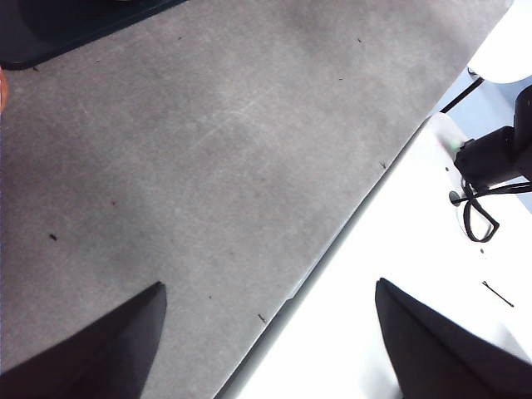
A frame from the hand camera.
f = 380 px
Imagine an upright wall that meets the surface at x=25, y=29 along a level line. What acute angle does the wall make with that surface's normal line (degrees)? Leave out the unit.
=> 1
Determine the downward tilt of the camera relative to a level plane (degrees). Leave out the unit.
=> 57
